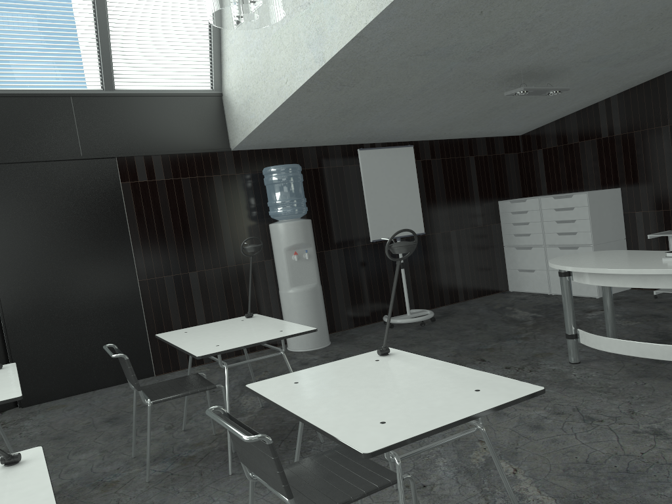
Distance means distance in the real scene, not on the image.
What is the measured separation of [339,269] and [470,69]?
2.50 metres

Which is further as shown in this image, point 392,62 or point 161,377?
point 161,377

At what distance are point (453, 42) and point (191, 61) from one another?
2543 millimetres

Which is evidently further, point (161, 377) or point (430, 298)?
point (430, 298)

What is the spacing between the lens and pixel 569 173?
712 centimetres

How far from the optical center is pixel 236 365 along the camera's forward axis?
318 centimetres

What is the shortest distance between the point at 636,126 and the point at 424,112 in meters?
2.49

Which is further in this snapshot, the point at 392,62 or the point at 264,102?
the point at 264,102

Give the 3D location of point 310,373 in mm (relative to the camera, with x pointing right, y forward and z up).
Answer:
(-106, 2383, -496)

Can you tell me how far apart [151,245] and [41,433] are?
1806 millimetres

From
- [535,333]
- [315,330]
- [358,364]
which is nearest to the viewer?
[358,364]

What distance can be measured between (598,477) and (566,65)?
3728 mm

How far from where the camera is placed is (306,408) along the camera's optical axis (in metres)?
1.96

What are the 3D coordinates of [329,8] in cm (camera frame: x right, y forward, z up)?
(-5, 384, 161)

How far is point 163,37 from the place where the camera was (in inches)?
204

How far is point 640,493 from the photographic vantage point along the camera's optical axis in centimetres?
241

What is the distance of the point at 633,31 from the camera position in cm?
454

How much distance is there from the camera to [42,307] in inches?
189

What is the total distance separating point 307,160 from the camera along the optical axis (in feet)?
19.9

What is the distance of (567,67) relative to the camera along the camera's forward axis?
5.13m

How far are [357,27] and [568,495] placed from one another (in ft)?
9.21

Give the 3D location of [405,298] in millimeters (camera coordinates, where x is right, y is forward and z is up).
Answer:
(738, 6207, -493)

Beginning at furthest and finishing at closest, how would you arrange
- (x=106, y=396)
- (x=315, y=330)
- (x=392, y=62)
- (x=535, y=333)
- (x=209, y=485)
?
(x=535, y=333)
(x=106, y=396)
(x=392, y=62)
(x=315, y=330)
(x=209, y=485)
